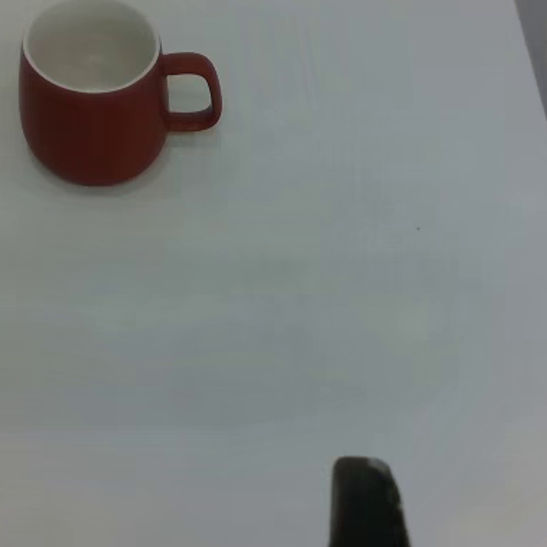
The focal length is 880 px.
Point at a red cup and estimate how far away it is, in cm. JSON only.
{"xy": [94, 95], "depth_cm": 48.3}
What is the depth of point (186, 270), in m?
0.525
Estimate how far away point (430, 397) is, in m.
0.497
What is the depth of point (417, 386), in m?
0.500
